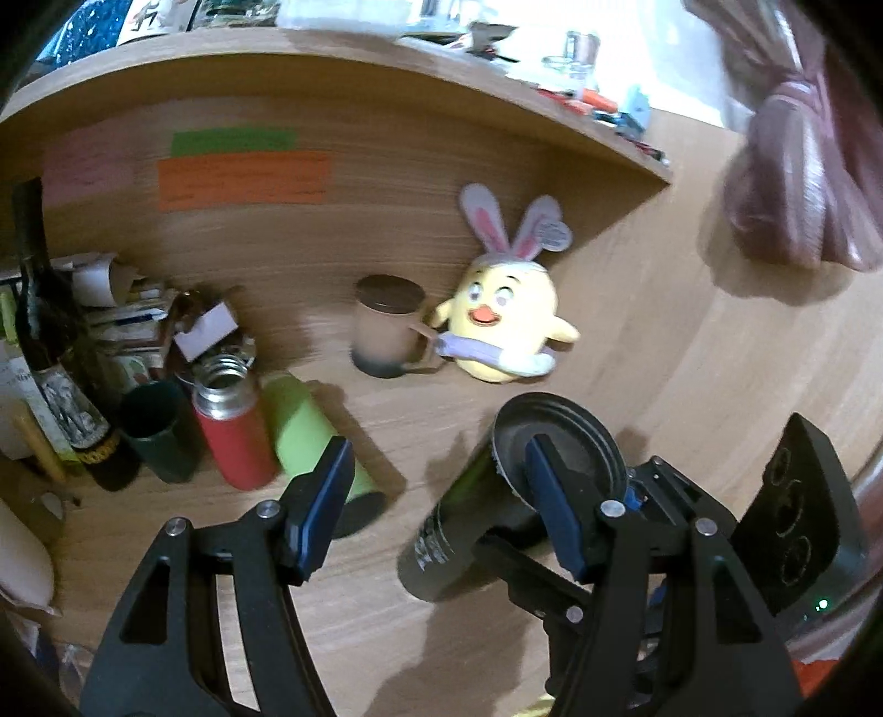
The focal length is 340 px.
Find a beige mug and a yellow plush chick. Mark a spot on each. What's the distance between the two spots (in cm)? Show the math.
Beige mug: pixel (387, 330), depth ≈ 40.6 cm
Yellow plush chick: pixel (504, 304), depth ≈ 42.7 cm
Gap across the image ≈ 14.9 cm
Depth gap = 42.7 - 40.6 = 2.1 cm
Straight-line distance = √(gap across the image² + depth gap²) = √(14.9² + 2.1²) = 15.0 cm
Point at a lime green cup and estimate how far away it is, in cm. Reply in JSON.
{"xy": [302, 432], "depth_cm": 28.0}
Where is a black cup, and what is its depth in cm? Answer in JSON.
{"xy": [158, 422], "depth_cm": 24.6}
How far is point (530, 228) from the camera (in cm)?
45.5
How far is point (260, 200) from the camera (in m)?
0.314
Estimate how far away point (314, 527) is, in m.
0.071
